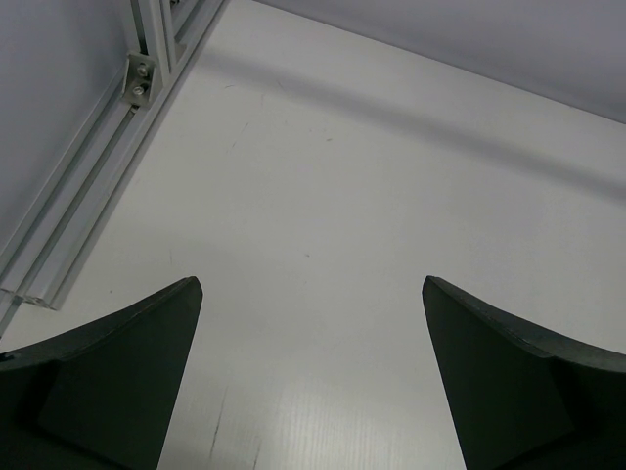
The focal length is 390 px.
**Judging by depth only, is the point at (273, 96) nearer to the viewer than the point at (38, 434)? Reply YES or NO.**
NO

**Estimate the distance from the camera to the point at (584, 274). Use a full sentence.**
The estimated depth of the point at (584, 274) from the camera is 53.2 cm.

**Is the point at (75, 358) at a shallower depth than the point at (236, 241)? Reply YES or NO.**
YES

